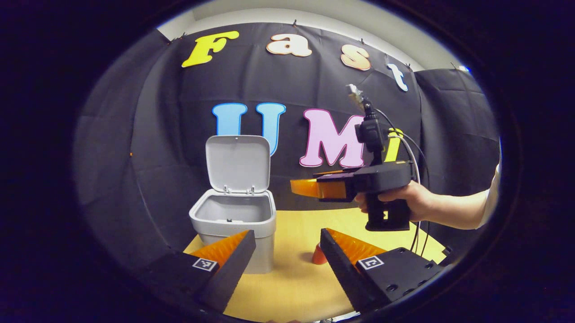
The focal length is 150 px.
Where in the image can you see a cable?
(414, 161)

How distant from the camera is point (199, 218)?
0.321m

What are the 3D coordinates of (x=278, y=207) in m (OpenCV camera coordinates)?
(-0.050, 0.277, 0.796)

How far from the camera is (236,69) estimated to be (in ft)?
1.629

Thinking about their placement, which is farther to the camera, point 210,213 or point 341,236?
point 210,213

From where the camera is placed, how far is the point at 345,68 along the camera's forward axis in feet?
1.770

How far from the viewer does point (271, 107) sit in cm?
58.8

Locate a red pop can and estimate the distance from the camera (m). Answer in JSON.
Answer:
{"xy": [318, 256], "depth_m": 0.398}

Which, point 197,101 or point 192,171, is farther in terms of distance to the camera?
point 192,171

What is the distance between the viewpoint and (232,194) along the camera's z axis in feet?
1.453

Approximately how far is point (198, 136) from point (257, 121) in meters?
0.305

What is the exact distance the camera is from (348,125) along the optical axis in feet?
2.081

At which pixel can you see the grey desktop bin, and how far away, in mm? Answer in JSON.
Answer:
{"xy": [234, 224], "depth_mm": 279}

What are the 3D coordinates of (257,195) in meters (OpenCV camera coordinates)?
(-0.098, 0.113, 0.458)

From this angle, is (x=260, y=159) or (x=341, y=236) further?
(x=260, y=159)

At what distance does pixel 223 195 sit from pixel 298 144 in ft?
1.353

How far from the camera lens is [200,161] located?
640mm

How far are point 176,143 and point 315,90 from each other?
0.758 meters

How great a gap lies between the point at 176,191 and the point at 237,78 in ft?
2.548

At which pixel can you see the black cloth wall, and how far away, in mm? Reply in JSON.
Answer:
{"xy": [171, 134], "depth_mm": 556}

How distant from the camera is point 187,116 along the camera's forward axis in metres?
0.543
